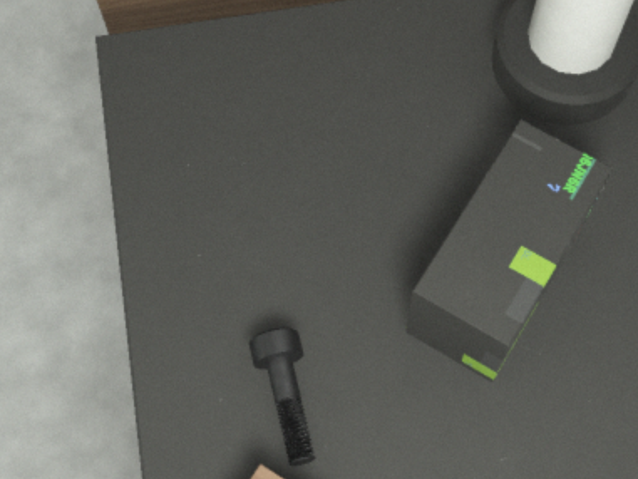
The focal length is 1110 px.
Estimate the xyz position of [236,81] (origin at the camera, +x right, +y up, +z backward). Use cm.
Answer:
(-5.5, 10.7, -74.8)

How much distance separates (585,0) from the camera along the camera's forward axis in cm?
63.2

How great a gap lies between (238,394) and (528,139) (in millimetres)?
228

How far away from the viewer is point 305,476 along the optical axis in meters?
0.645

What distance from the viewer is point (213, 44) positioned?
75.9 centimetres

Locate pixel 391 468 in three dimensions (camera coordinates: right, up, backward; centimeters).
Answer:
(4.2, -13.3, -64.6)

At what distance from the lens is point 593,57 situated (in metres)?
0.689

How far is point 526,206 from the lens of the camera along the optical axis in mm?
624

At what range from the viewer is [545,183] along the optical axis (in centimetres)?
63.0

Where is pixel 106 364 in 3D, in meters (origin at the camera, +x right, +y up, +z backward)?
(-0.276, -0.162, -1.450)

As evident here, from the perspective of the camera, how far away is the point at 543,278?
60.8cm

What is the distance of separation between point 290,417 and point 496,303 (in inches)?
5.37

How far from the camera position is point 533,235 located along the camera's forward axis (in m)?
0.618

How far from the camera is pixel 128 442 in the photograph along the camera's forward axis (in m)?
1.410
